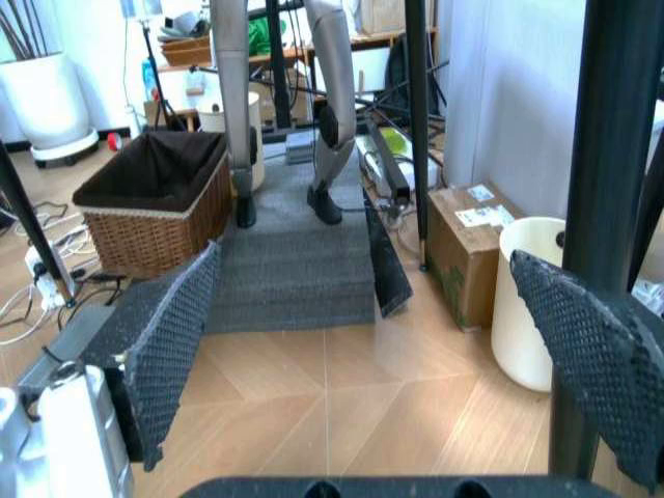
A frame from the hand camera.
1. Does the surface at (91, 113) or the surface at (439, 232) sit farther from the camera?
The surface at (91, 113).
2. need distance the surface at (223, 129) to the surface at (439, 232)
Around 0.845 m.
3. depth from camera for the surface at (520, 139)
Around 0.947 m.
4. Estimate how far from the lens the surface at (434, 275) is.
Around 1.117 m.
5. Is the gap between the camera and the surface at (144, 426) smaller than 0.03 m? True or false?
False.
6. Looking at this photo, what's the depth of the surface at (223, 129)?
Around 1.291 m.
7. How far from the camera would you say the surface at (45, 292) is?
Around 1.165 m.
